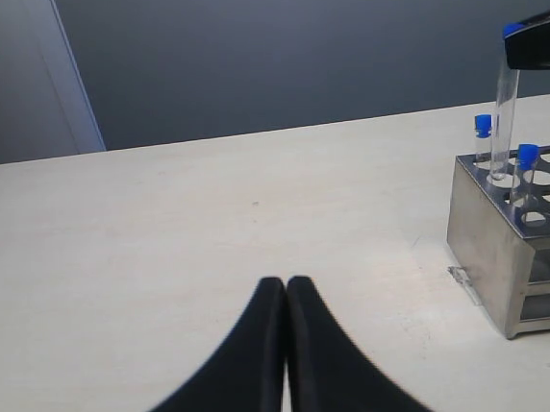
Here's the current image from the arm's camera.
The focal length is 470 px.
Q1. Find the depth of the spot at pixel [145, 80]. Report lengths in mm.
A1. 996mm

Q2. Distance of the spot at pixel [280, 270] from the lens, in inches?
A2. 17.2in

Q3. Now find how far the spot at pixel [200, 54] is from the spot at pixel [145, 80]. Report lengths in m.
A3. 0.131m

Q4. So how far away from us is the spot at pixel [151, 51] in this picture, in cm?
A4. 96.5cm

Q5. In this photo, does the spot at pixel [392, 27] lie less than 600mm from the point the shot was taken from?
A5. no

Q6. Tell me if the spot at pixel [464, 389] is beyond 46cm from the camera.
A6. no

